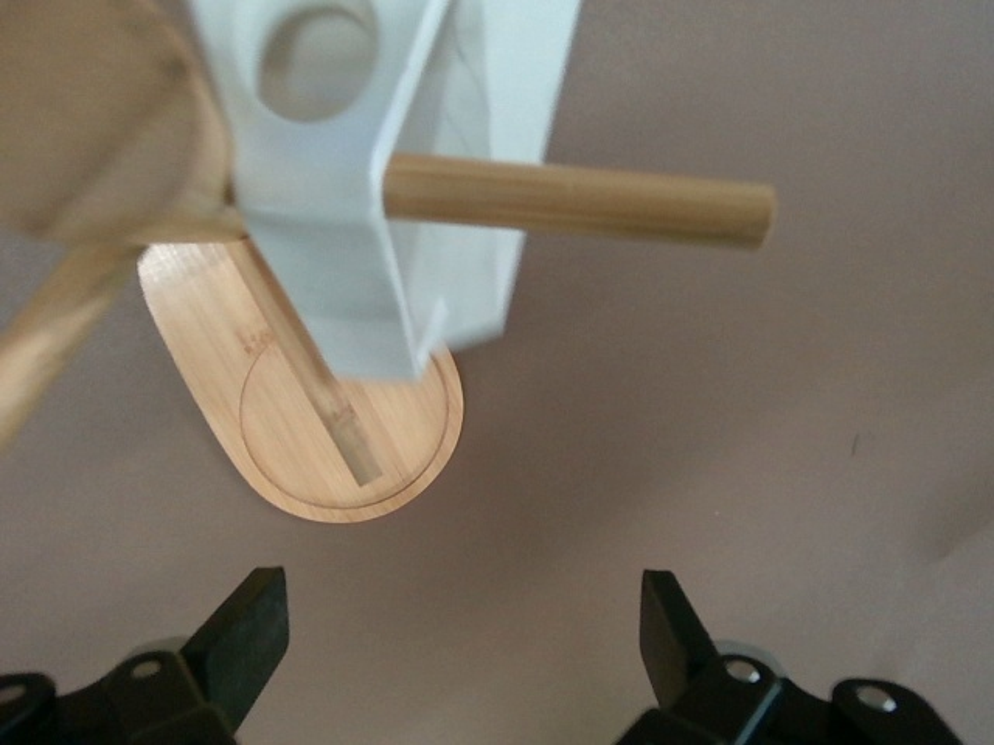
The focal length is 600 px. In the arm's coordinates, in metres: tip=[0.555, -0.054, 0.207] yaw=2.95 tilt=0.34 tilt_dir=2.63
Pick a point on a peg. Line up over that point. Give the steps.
Peg: pixel (575, 197)
Going straight down, the gripper lands at: (370, 419)
Offset right in the picture ≈ 0.001 m
Offset up in the picture ≈ 0.101 m
Picture right, in the arm's axes = (cos(yaw), sin(yaw)) = (cos(2.95), sin(2.95)) = (-0.982, 0.190)
Picture up, in the arm's axes = (-sin(yaw), cos(yaw)) = (-0.190, -0.982)
Move = offset right × picture right + offset up × picture up = 0.001 × (-0.982, 0.190) + 0.101 × (-0.190, -0.982) = (-0.020, -0.099) m
New position = tip + move = (0.555, -0.054) + (-0.020, -0.099) = (0.535, -0.153) m
Distance to move = √((-0.020)² + (-0.099)²) = 0.101 m
Lined up before the move (within 0.02 m)? 0.101 ≥ 0.02, so no
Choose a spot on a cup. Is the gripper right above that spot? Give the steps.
Cup: pixel (336, 202)
Going straight down, the gripper lands at: (370, 419)
Offset right in the picture ≈ -0.030 m
Offset up in the picture ≈ 0.101 m
Picture right, in the arm's axes = (cos(yaw), sin(yaw)) = (cos(2.95), sin(2.95)) = (-0.982, 0.190)
Picture up, in the arm's axes = (-sin(yaw), cos(yaw)) = (-0.190, -0.982)
Move = offset right × picture right + offset up × picture up = -0.030 × (-0.982, 0.190) + 0.101 × (-0.190, -0.982) = (0.010, -0.105) m
New position = tip + move = (0.555, -0.054) + (0.010, -0.105) = (0.565, -0.159) m
Distance to move = √(0.010² + (-0.105)²) = 0.105 m
Lined up (within 0.02 m)? 0.105 ≥ 0.02, so no
